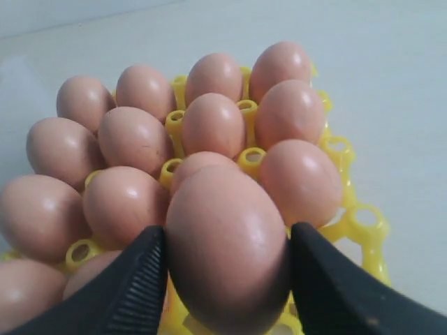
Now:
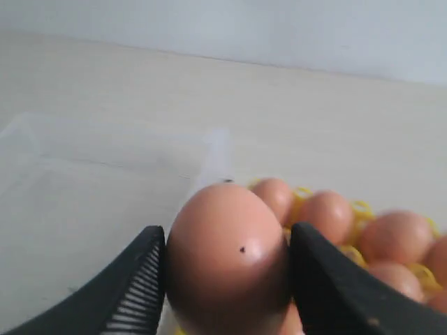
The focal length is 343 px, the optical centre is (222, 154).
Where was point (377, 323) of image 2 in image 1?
on the gripper
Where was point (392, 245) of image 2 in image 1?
[202, 85]
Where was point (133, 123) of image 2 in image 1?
out of view
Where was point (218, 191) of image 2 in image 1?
moved
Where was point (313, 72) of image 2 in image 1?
[134, 12]
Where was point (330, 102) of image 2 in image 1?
[154, 29]
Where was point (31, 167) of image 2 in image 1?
out of view
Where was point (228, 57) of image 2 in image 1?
[42, 23]
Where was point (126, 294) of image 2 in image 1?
on the gripper
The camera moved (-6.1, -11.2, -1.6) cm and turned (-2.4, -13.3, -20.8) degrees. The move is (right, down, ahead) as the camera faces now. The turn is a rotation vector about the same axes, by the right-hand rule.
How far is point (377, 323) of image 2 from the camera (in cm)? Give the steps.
Match in image 1: it moves with the camera, so can't triangulate
Depth by eye ≈ 6.2 cm
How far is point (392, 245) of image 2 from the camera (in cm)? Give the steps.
Match in image 1: (202, 85)
Lens distortion: small
With the camera's turn undone = (202, 85) rotated by (2.4, 13.3, 20.8) degrees = (310, 80)
Shift in y = 80 - 245 = -165 px
Pixels from centre = 80 - 154 = -74 px
Depth = (focal length · move down - pixels from centre · move ahead) / shift = (343 · (-11.2) - (-74) · (-1.6)) / (-165) = (-3841.6 - 118.4) / (-165) = -3960 / (-165) = 24.0 cm
